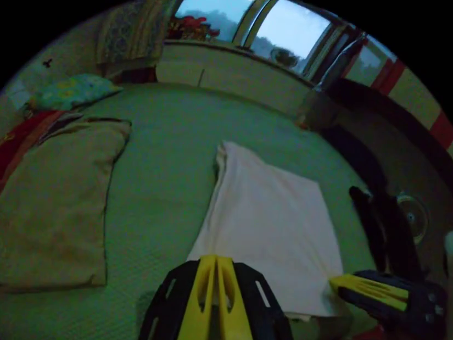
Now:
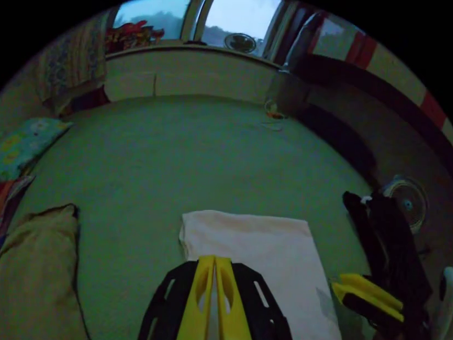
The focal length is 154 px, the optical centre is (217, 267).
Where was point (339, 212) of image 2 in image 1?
[343, 196]
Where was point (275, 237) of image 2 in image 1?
[286, 180]
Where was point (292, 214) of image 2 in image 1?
[302, 176]
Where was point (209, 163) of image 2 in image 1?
[241, 131]
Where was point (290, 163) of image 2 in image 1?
[306, 153]
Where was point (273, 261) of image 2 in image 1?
[282, 191]
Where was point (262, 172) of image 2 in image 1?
[281, 148]
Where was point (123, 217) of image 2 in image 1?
[169, 138]
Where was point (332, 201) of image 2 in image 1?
[338, 187]
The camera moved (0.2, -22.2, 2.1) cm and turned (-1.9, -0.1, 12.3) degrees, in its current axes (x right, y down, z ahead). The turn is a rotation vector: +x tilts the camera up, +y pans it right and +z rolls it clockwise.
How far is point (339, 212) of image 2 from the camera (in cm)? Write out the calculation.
Match in image 1: (343, 196)
Lens distortion: too large to triangulate
Estimated depth: about 44.8 cm
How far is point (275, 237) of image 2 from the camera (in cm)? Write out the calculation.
Match in image 1: (286, 180)
Lens distortion: too large to triangulate
Estimated depth: about 33.7 cm
